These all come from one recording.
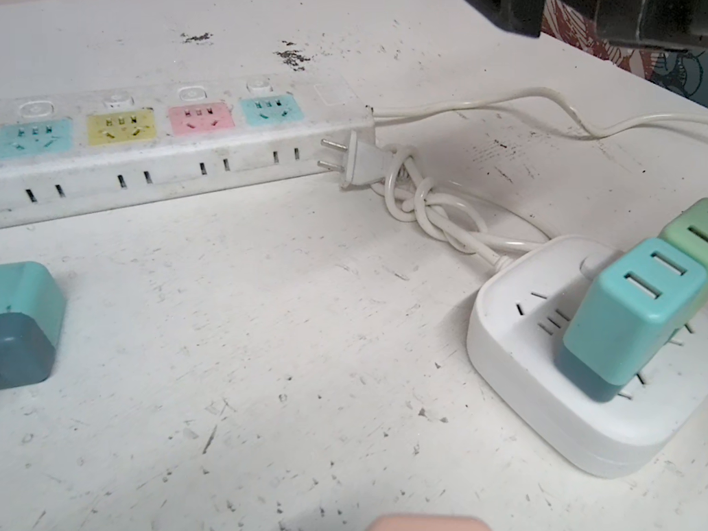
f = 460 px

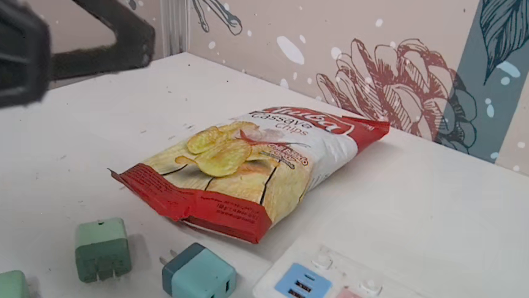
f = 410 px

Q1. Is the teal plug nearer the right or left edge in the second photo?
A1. left

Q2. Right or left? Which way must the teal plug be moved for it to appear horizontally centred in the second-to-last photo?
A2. left

